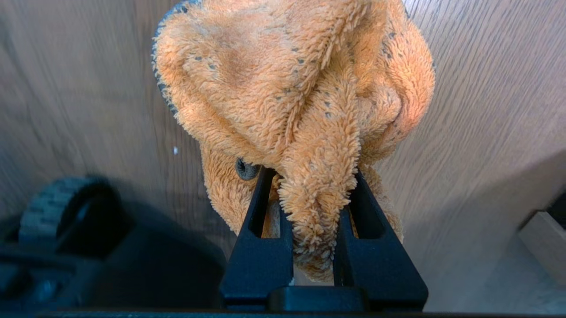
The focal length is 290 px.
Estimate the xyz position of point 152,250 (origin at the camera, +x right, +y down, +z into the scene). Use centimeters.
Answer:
(-20.0, 14.3, 43.5)

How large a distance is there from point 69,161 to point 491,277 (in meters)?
0.812

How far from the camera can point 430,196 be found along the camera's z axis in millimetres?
459

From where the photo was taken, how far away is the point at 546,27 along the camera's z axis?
31.9 centimetres

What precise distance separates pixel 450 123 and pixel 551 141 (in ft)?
0.491

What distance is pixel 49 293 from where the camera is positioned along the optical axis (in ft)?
0.976

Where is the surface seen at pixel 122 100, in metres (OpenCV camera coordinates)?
(-0.224, -0.083, 0.397)

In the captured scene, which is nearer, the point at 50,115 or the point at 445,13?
the point at 445,13

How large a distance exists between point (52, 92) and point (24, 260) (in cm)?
22.6

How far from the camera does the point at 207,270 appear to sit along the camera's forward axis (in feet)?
1.645

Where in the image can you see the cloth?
(300,88)

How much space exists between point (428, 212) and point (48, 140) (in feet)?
2.080

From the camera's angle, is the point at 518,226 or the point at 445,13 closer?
the point at 445,13

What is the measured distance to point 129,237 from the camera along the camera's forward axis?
44.2 centimetres

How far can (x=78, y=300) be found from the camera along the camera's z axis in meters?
0.285

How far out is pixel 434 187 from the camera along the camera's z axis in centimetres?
44.9

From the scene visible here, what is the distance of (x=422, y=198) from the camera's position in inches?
18.23

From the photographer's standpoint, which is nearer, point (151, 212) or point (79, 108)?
point (79, 108)

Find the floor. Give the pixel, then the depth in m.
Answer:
[66, 88], 0.393 m
